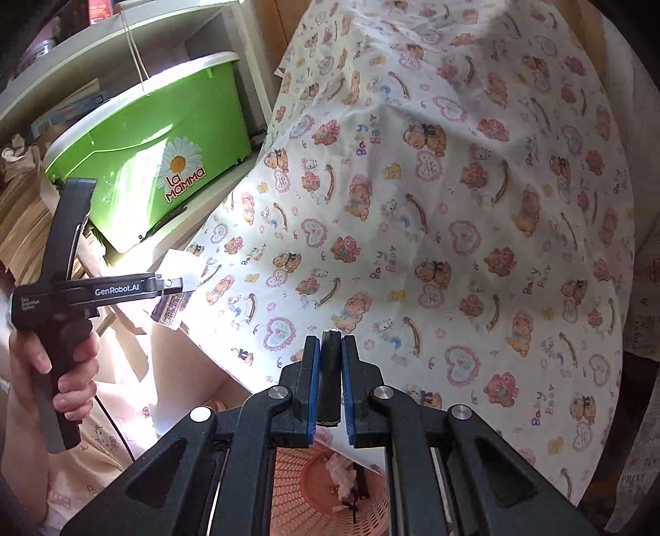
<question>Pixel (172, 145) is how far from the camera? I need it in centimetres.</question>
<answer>36.7 centimetres</answer>
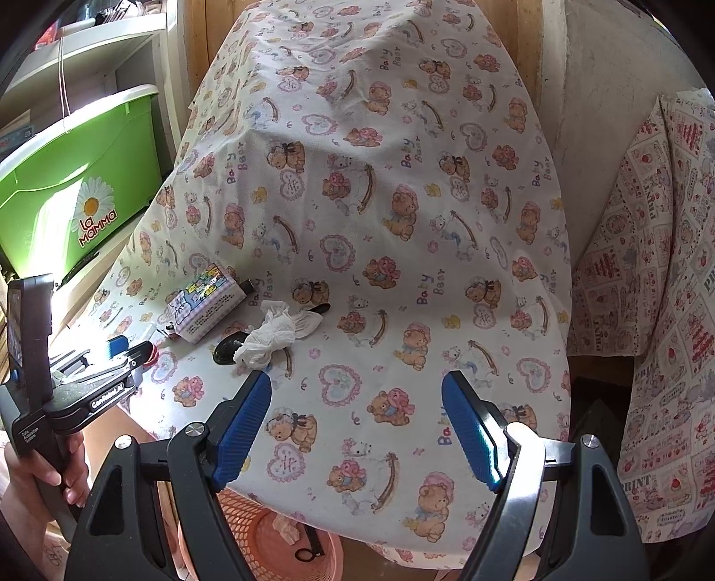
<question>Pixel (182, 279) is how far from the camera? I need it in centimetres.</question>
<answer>28.8 centimetres</answer>
